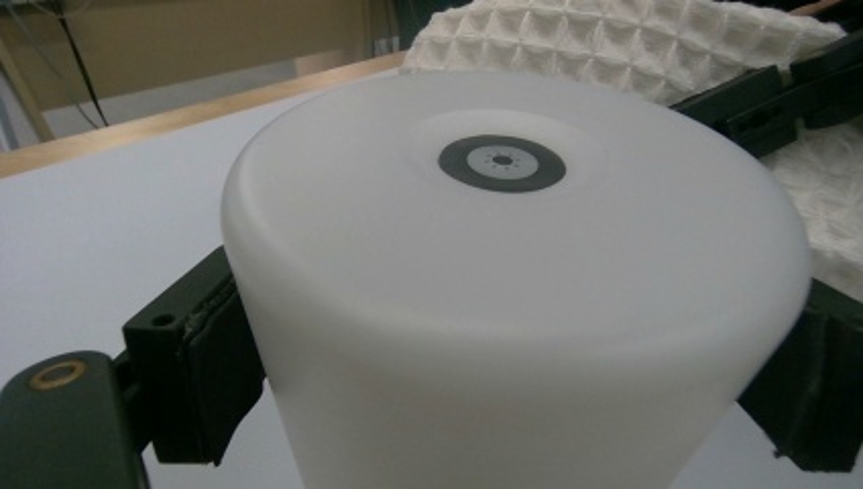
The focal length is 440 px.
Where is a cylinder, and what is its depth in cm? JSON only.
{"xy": [509, 253], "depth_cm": 5.1}
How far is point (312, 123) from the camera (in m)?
0.071
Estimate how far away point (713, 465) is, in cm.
15.4
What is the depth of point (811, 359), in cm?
6.4
